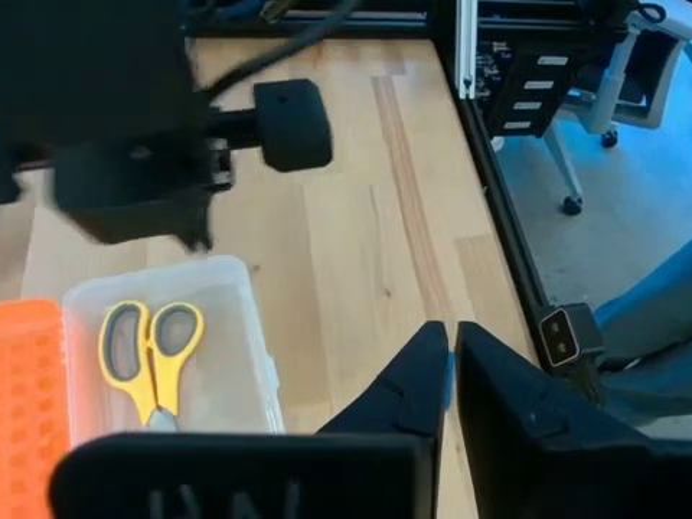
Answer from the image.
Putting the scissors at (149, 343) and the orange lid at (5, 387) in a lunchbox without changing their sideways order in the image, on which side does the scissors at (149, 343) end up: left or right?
right
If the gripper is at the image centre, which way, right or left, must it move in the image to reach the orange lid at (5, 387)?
left
